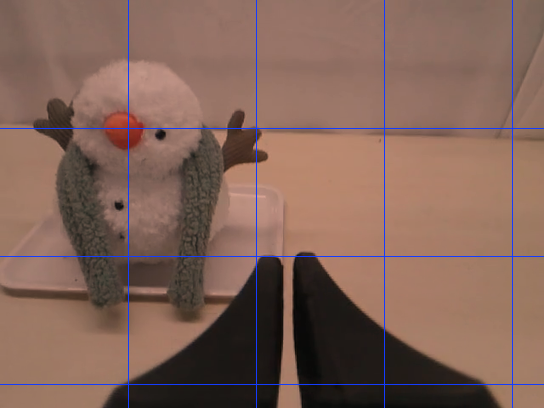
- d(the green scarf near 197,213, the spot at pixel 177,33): 39.2 centimetres
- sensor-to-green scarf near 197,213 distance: 34.6 centimetres
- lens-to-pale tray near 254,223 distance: 48.0 centimetres
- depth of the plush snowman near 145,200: 35.1 centimetres
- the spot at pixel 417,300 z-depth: 38.5 centimetres
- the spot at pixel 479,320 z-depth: 36.6 centimetres
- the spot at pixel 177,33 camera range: 63.4 centimetres
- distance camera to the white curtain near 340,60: 64.8 centimetres
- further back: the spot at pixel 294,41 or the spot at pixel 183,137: The spot at pixel 294,41
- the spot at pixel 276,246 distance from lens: 43.8 centimetres
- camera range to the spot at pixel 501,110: 68.6 centimetres
